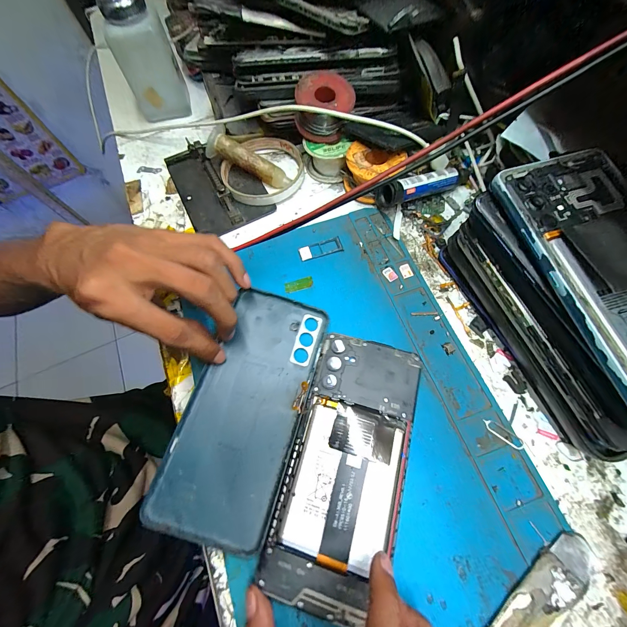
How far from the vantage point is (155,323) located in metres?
0.156

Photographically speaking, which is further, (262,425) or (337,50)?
(337,50)

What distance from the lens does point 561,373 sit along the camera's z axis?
163 mm

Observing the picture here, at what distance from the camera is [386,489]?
17.1cm

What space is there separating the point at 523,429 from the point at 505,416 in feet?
0.040

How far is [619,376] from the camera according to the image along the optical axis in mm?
132

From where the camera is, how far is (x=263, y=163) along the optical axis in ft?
0.885

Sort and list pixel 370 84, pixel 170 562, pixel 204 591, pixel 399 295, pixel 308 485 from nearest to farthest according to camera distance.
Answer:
1. pixel 308 485
2. pixel 399 295
3. pixel 370 84
4. pixel 170 562
5. pixel 204 591

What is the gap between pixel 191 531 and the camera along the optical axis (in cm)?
16.6

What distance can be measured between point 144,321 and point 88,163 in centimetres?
168.4

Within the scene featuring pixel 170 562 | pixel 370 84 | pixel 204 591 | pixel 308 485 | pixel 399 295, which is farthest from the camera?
pixel 204 591

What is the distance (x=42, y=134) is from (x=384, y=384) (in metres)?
1.613

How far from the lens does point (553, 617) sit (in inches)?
5.81

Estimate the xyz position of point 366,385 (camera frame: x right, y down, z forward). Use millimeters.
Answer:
(37, 51, 196)

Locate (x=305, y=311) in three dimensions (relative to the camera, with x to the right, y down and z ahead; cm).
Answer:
(-0.7, -0.2, 22.3)

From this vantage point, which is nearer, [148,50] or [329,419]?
[329,419]

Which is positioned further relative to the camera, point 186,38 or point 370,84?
point 186,38

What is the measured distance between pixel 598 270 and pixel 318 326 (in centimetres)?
16.7

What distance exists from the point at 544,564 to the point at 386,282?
19.7 centimetres

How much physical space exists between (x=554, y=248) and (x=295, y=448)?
7.59 inches

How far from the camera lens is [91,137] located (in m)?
1.245

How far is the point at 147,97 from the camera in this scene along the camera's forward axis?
1.088 feet

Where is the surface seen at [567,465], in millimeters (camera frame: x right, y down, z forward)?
(163, 98, 180)
